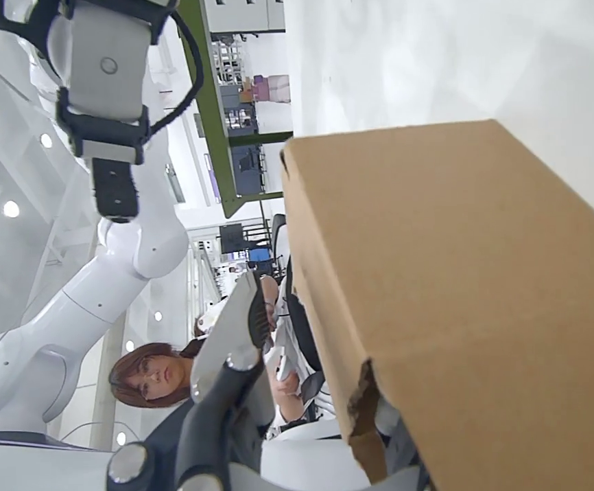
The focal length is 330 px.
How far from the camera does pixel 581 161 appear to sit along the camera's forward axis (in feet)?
0.281

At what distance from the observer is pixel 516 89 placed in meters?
0.107

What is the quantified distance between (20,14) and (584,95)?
0.314 metres

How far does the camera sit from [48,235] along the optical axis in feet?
16.895

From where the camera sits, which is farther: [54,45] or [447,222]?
[54,45]

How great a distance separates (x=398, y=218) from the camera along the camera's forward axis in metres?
0.084

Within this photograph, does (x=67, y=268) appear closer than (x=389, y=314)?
No

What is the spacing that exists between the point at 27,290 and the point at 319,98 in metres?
5.724

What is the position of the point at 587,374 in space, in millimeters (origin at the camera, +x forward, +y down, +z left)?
(54, 25, -57)

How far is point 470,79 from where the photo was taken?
5.13 inches

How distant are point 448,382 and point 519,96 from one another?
0.346 feet

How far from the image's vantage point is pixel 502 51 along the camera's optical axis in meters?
0.110

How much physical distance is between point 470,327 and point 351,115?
10.15 inches

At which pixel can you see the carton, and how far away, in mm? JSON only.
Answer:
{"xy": [490, 337], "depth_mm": 58}

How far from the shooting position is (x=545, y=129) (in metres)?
0.097

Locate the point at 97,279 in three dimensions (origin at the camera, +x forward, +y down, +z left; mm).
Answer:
(500, 49, 290)

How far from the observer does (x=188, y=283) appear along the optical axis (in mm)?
6265
